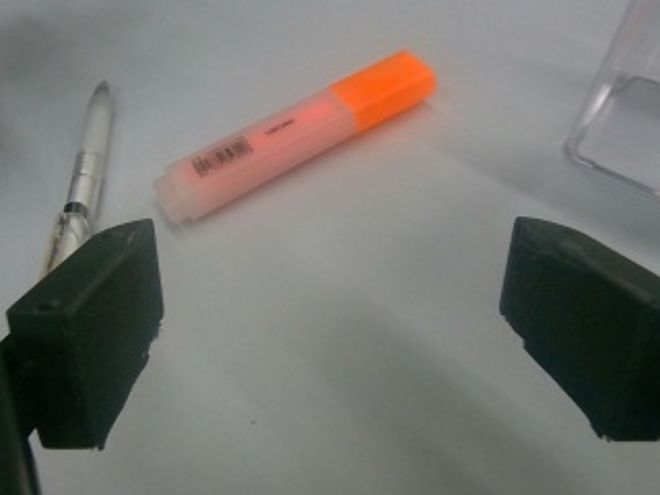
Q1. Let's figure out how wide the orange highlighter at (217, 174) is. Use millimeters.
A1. approximately 21 mm

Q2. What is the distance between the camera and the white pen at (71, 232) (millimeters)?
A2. approximately 167 mm

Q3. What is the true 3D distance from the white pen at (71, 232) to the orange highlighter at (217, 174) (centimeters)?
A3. approximately 5.9 cm

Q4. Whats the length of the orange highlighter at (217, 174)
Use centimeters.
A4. approximately 12.0 cm

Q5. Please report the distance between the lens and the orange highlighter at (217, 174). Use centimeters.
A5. approximately 16.8 cm

